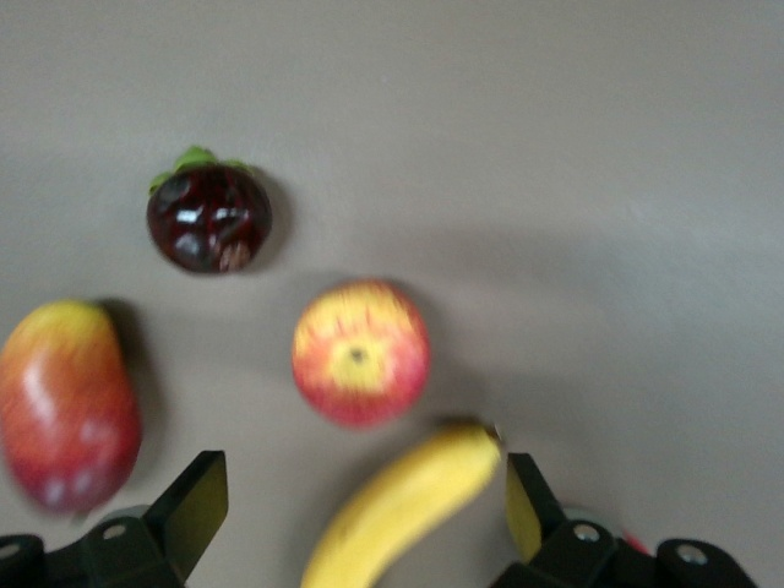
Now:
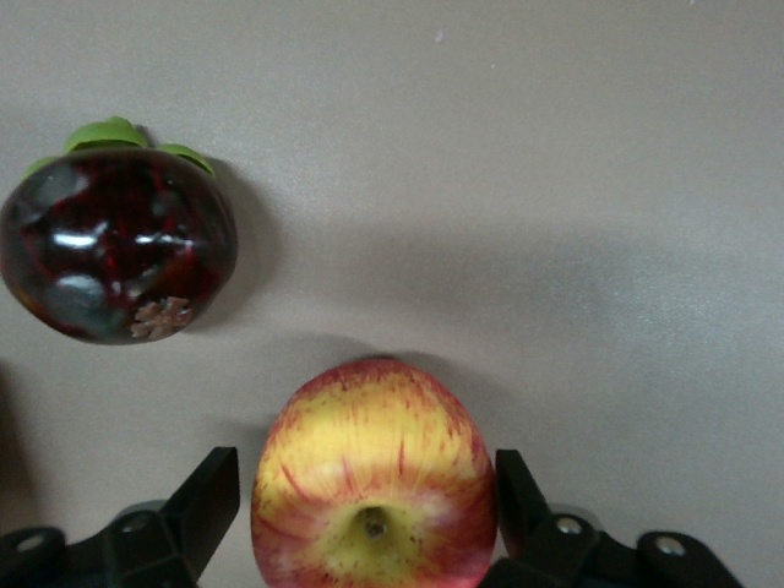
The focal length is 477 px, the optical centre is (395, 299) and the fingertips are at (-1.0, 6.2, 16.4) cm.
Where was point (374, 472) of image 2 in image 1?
[354, 324]
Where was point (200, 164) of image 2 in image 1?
[247, 171]
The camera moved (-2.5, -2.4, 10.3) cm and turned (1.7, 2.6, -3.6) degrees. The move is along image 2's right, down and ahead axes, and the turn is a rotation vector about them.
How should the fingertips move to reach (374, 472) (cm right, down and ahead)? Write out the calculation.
Same point in image 1: (354, 324)
Lens distortion: small
Without the rotation = (354, 324) rotated by (-1.7, -2.6, 3.6) degrees = (330, 335)
Parallax in y = 335 − 472 = -137 px
Pixels from centre = 335 − 299 = 36 px
Depth = (focal length × move down − pixels from centre × move ahead) ÷ parallax = (477 × (-2.4) − 36 × 10.3) ÷ (-137) = (-1144.8 − 370.8) ÷ (-137) = -1515.6 ÷ (-137) = 11.1 cm
Right of the camera = (x − centre x) × depth ÷ focal length = (374 − 395) × 11.1 ÷ 477 = -0.5 cm
Down from the camera = (y − centre y) × depth ÷ focal length = (472 − 299) × 11.1 ÷ 477 = 4.0 cm
Offset = (right, down, depth) − fingertips = (-0.5, 4.0, 11.1) − (-1.0, 6.2, 16.4) = (0.5, -2.2, -5.3) cm
If I closed now, would that point be between the fingertips? no
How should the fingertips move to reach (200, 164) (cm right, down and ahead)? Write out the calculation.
Same point in image 1: (247, 171)
Lens distortion: small
Without the rotation = (247, 171) rotated by (-1.7, -2.6, 3.6) degrees = (232, 175)
Parallax in x = 232 − 200 = 32 px
Pixels from centre = 232 − 395 = -163 px
Depth = (focal length × move right − pixels from centre × move ahead) ÷ parallax = (477 × (-2.5) − (-163) × 10.3) ÷ 32 = (-1192.5 − (-1678.9)) ÷ 32 = 486.4 ÷ 32 = 15.2 cm
Right of the camera = (x − centre x) × depth ÷ focal length = (200 − 395) × 15.2 ÷ 477 = -6.2 cm
Down from the camera = (y − centre y) × depth ÷ focal length = (164 − 299) × 15.2 ÷ 477 = -4.3 cm
Offset = (right, down, depth) − fingertips = (-6.2, -4.3, 15.2) − (-1.0, 6.2, 16.4) = (-5.2, -10.5, -1.2) cm
If I closed now, would that point be between the fingertips? no
